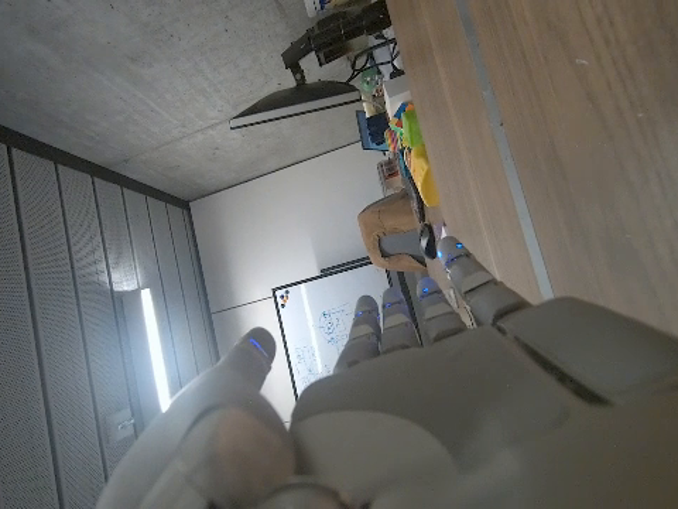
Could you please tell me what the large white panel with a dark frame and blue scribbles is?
It is a whiteboard.
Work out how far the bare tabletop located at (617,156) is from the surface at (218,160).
2196 mm
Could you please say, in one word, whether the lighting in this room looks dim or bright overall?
Dim
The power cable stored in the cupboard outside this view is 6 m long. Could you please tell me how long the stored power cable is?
6 m
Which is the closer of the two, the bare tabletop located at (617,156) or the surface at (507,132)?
the bare tabletop located at (617,156)
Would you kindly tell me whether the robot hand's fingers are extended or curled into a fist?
Extended
